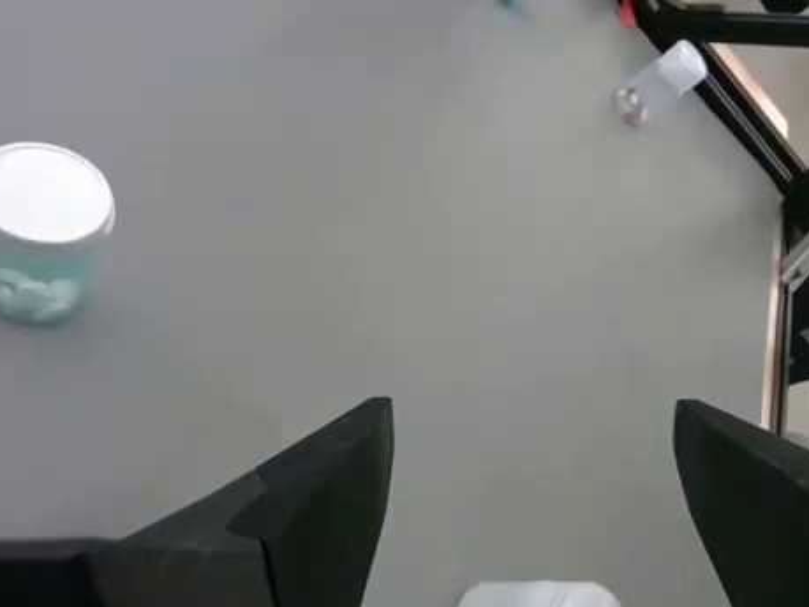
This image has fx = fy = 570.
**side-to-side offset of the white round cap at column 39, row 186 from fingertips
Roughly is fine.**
About 12cm to the left, I think.

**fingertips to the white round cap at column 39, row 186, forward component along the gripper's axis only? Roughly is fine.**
About 4cm, forward only.

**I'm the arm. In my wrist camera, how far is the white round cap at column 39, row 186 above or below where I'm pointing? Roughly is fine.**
About 4cm up.

